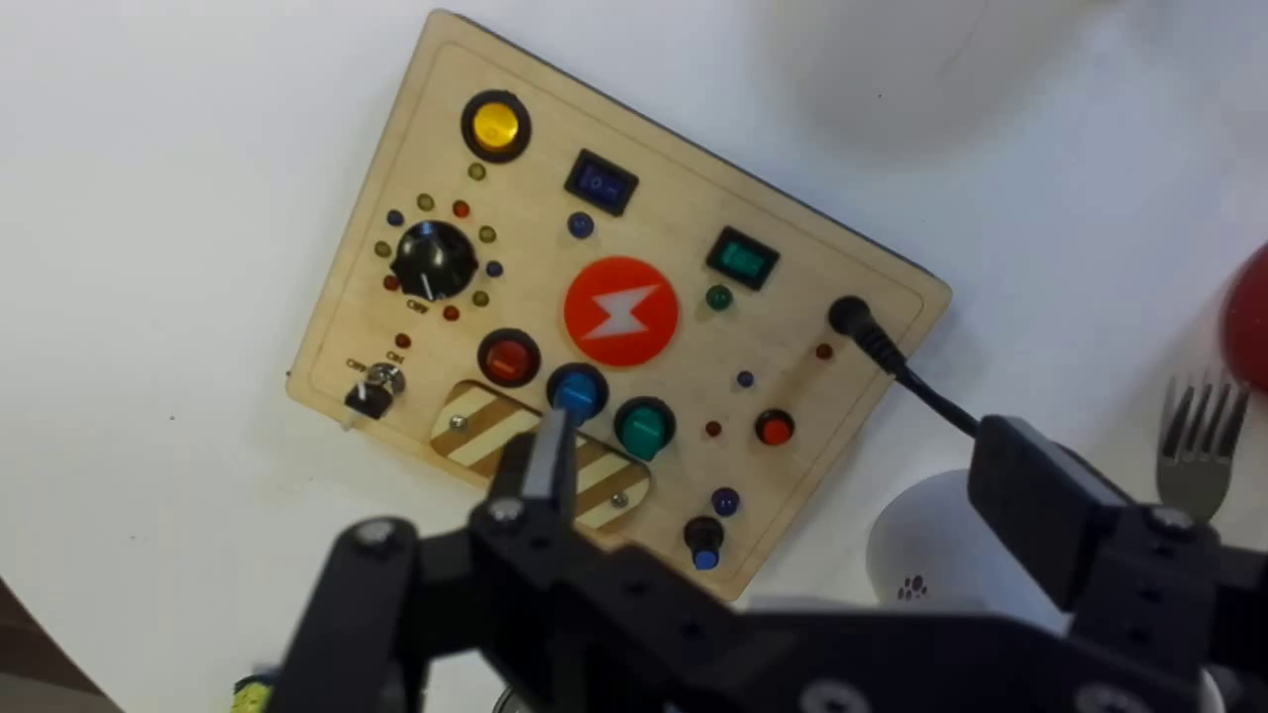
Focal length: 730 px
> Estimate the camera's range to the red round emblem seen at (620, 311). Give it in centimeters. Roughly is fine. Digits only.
25
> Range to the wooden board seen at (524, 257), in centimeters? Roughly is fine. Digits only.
25
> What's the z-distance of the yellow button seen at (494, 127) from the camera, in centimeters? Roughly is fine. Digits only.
23
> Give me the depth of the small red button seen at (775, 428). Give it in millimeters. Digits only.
256
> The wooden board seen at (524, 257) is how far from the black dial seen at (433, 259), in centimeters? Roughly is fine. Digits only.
3
